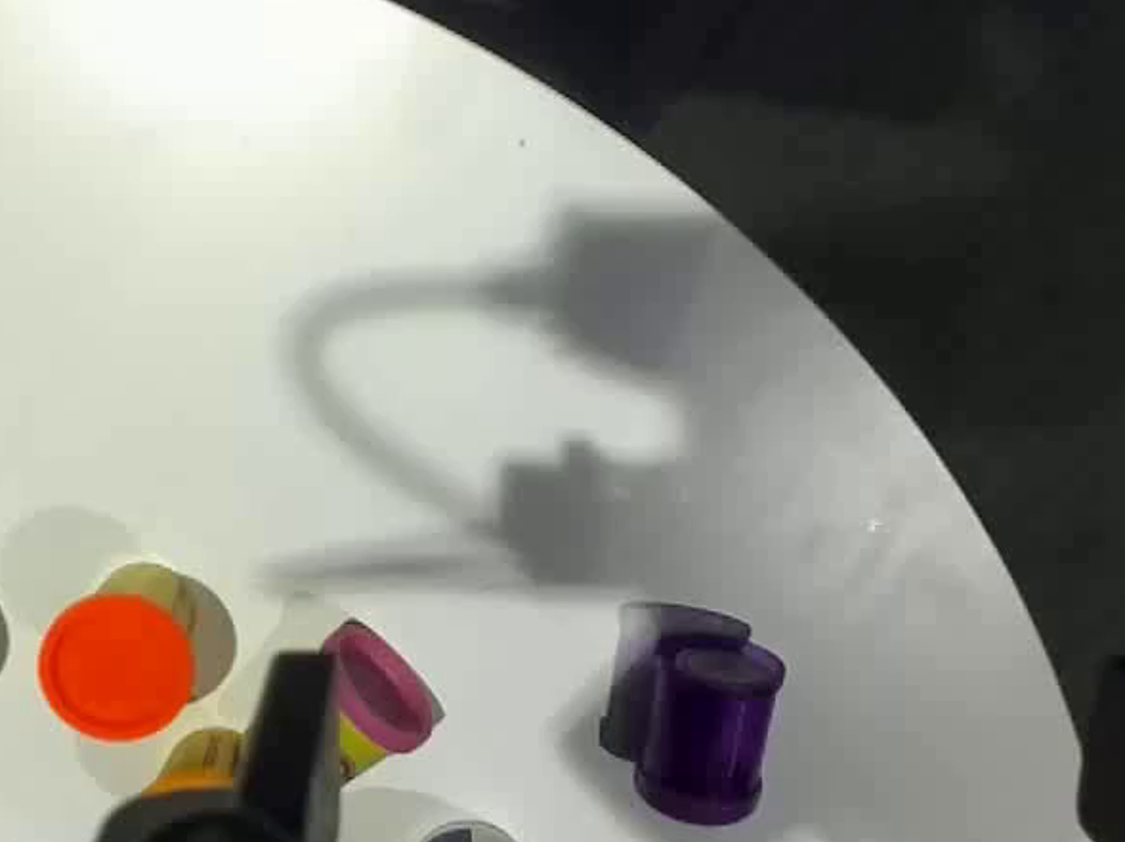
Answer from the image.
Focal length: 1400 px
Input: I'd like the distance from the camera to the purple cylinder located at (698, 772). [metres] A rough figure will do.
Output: 0.49 m.
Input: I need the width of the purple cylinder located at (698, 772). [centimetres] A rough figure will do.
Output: 4 cm.
